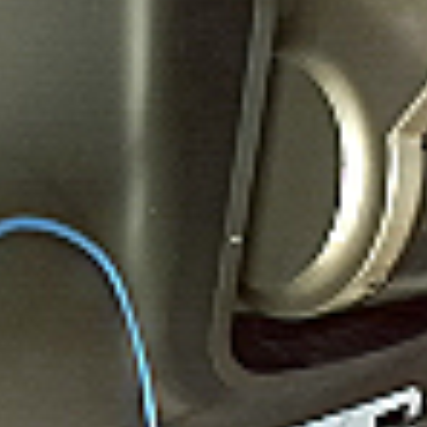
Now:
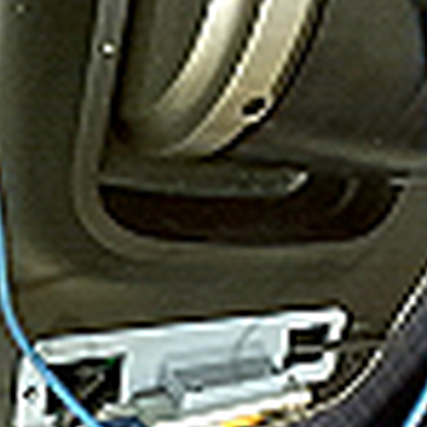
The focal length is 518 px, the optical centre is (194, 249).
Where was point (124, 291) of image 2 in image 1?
[242, 413]
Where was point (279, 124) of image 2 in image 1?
[392, 283]
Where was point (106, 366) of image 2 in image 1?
out of view
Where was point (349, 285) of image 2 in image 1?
[421, 366]
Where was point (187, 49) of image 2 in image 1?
[316, 249]
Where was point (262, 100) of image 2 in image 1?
[379, 280]
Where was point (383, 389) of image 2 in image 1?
out of view
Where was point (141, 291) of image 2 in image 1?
[255, 410]
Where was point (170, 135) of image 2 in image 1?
[298, 306]
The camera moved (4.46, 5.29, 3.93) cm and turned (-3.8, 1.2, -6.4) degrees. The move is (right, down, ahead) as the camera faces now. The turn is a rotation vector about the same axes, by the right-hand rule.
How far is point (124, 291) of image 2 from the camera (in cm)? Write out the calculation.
Match in image 1: (242, 413)
Lens distortion: small
Corrected for the turn = (242, 413) rotated by (3.8, -1.2, 6.4) degrees = (214, 379)
Disparity in x = 214 - 124 = 90 px
Pixels from centre = 214 - 194 = 20 px
Depth = (focal length · move right - pixels from centre · move ahead) / disparity = (518 · 4.46 - 20 · 3.93) / 90 = (2310.28 - 78.6) / 90 = 2231.68 / 90 = 24.8 cm
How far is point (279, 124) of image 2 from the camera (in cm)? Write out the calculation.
Match in image 1: (392, 283)
Lens distortion: small
Corrected for the turn = (392, 283) rotated by (3.8, -1.2, 6.4) degrees = (376, 270)
Disparity in y = 270 - 124 = 146 px
Pixels from centre = 270 - 249 = 21 px
Depth = (focal length · move down - pixels from centre · move ahead) / disparity = (518 · 5.29 - 21 · 3.93) / 146 = (2740.22 - 82.53) / 146 = 2657.69 / 146 = 18.2 cm
